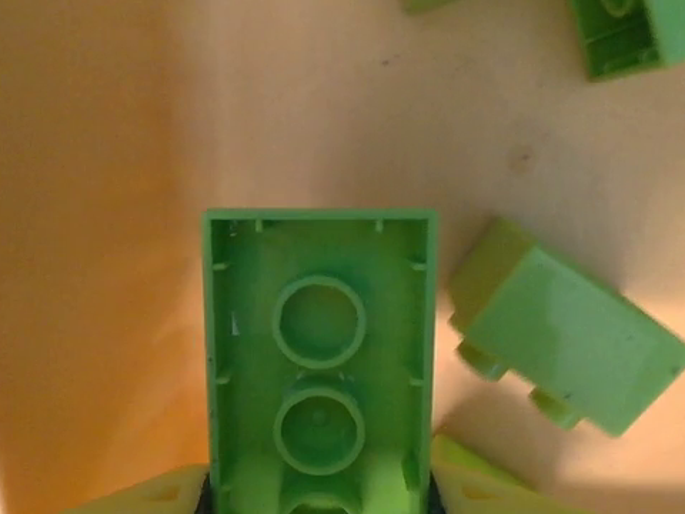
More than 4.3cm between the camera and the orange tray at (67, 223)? Yes.
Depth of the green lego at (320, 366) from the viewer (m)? 0.078m.
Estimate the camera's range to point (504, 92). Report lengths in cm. 11.3cm.
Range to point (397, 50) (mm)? 114mm.
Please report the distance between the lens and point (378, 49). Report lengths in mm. 114mm.
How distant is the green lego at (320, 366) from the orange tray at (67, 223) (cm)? 4.4cm.
